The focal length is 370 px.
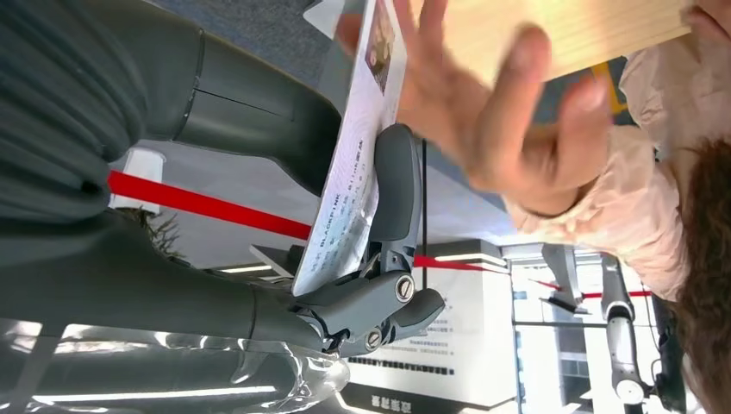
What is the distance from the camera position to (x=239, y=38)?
1580 mm

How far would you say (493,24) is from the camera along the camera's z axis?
449mm

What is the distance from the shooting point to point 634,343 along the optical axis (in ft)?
4.84

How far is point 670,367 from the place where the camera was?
1395 mm
